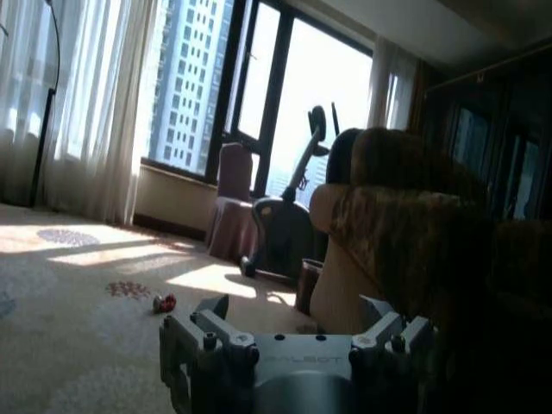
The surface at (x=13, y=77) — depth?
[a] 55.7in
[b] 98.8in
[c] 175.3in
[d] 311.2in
[b]
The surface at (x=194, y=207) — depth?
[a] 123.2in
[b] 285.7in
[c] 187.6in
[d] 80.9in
[a]
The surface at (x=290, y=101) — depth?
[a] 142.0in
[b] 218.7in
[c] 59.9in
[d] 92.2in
[a]
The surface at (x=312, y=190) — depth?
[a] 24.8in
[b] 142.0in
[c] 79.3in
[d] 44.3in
[b]
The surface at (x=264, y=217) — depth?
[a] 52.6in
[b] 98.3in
[b]
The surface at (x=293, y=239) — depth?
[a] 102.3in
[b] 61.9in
[a]
